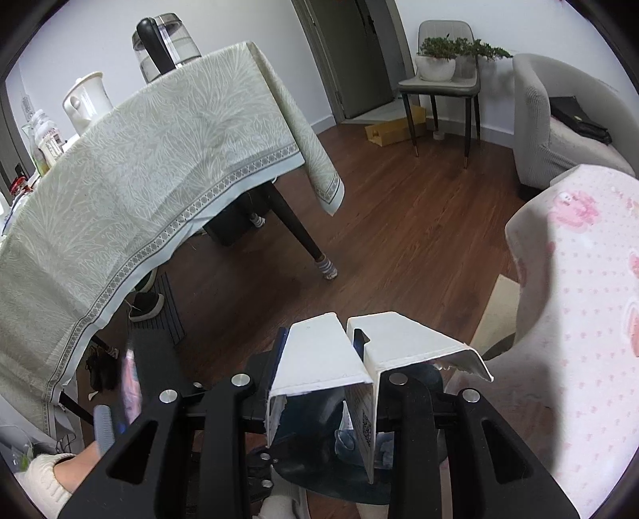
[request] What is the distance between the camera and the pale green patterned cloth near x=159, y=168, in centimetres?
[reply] 31.1 cm
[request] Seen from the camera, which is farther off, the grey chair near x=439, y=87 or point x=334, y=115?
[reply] Point x=334, y=115
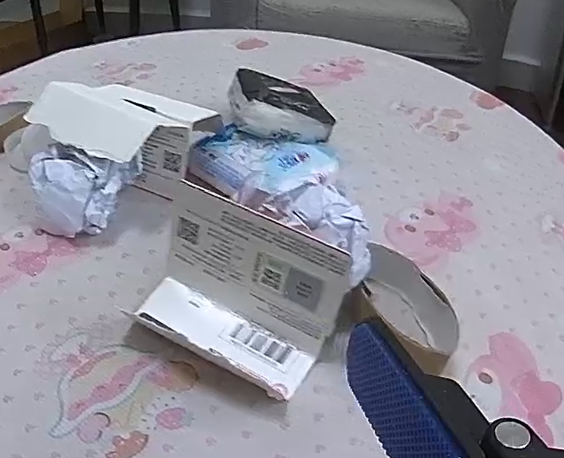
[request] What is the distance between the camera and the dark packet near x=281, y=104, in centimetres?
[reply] 28.7 cm
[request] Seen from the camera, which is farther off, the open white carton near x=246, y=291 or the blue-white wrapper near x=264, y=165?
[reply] The blue-white wrapper
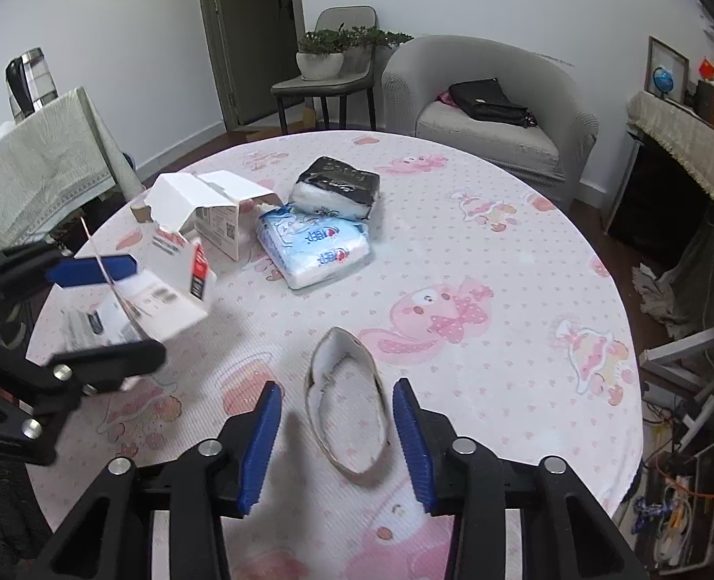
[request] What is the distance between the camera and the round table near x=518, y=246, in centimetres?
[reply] 20.8 cm
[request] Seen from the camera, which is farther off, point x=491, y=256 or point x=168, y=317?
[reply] Point x=491, y=256
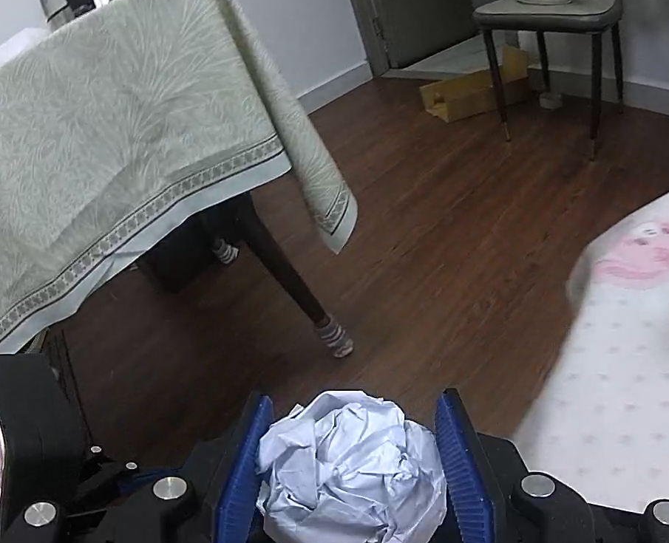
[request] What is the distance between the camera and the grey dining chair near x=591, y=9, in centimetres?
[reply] 92.0 cm
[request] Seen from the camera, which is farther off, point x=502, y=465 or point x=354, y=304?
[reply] Point x=354, y=304
